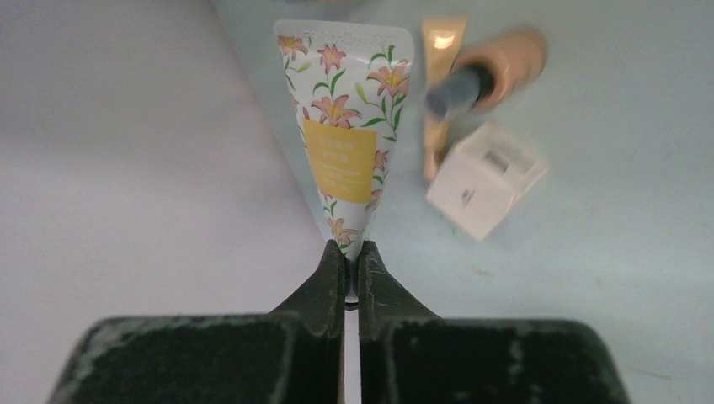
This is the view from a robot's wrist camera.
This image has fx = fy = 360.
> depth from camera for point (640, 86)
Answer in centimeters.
Estimated at 19.5 cm.
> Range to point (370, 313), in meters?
Estimated at 0.077 m.
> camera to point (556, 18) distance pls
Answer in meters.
Looks like 0.206 m.
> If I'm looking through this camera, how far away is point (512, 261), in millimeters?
315 mm.
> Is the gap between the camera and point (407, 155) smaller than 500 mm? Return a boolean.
True
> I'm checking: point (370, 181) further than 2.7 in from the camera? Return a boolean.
True
